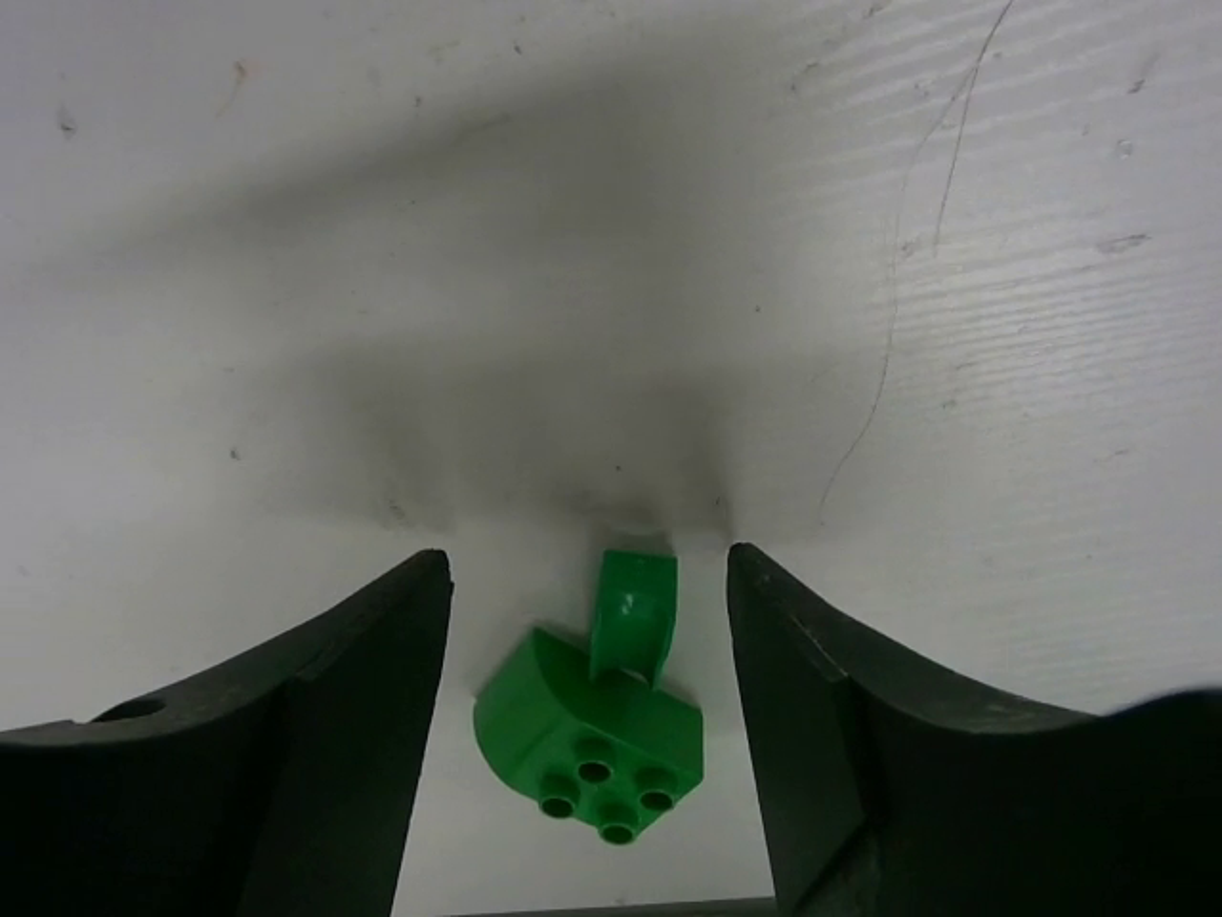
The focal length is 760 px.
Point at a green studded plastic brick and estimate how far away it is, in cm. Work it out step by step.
Location: (608, 749)
Opposite edges: (483, 691), (686, 793)
Apparent span = sqrt((686 - 483)^2 + (793 - 691)^2) = 227 px
True span ≈ 5.3 cm
Depth = focal length * true span / apparent span = 760 * 5.3 / 227 = 17.7 cm
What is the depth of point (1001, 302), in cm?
12.4
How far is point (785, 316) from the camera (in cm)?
12.9
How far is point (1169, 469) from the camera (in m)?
0.138
